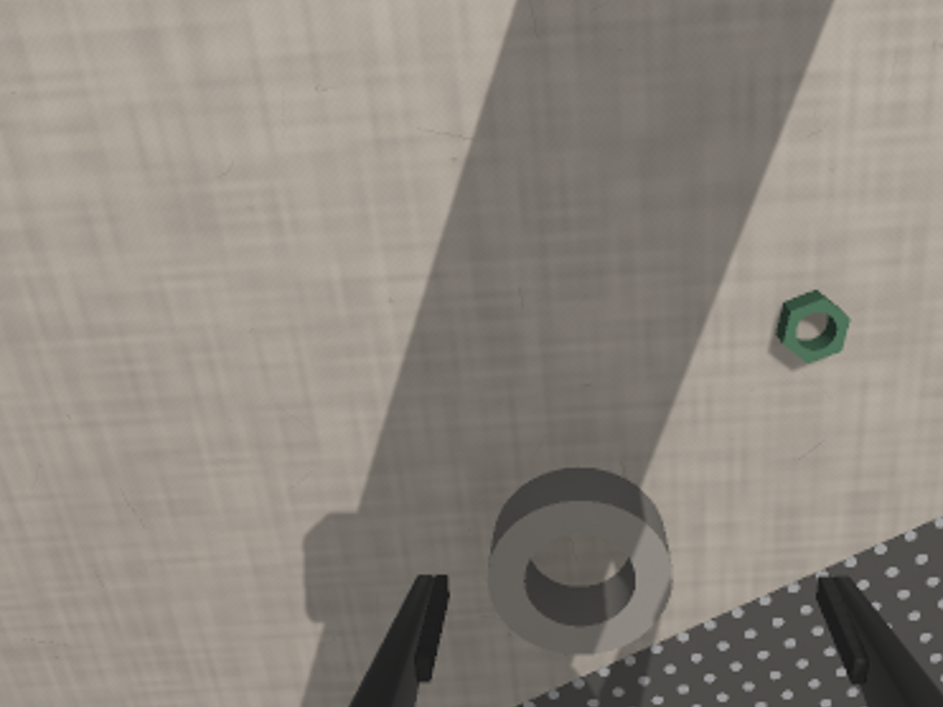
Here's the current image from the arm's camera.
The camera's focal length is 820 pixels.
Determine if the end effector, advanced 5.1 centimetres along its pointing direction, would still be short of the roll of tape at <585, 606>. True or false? true
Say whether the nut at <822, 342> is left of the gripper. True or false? false
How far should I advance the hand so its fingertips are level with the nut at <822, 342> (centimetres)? around 8.5 centimetres
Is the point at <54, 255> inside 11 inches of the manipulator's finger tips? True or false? true
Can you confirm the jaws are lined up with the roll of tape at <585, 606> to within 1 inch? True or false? false
